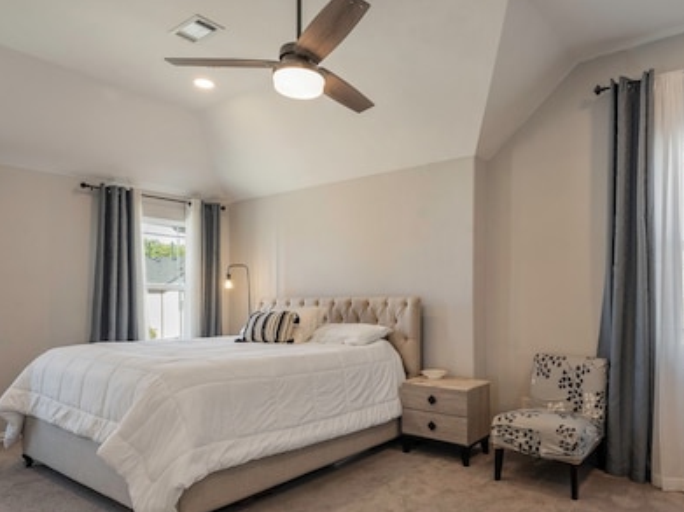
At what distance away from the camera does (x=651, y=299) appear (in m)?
3.10

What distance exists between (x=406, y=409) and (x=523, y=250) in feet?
5.38

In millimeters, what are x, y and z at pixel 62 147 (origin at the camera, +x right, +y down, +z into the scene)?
(-2508, -959, 4946)

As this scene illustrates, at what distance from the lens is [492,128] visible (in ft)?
12.9

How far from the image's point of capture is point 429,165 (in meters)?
4.42

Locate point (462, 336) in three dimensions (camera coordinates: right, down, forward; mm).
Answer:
(1041, 692, 4035)

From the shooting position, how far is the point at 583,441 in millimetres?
2838

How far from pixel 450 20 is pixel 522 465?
3.14 meters

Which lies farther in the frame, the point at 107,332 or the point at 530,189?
the point at 107,332

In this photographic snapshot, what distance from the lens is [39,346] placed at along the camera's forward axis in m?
4.92

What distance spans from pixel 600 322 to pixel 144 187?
485cm

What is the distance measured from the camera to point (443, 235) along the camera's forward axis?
425 centimetres

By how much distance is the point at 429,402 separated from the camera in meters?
3.70

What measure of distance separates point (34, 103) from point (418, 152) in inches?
126

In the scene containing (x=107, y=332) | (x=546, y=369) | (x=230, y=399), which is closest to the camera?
(x=230, y=399)

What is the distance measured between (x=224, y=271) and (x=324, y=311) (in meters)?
2.10

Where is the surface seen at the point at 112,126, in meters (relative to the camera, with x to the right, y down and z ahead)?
(-2.08, -1.17, 4.98)

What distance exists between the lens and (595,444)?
300 centimetres

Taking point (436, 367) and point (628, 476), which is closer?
point (628, 476)

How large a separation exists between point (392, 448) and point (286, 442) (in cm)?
131

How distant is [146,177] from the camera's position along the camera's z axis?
18.5 ft

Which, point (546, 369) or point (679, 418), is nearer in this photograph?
point (679, 418)

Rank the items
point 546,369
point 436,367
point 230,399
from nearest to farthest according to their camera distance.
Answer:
point 230,399 → point 546,369 → point 436,367
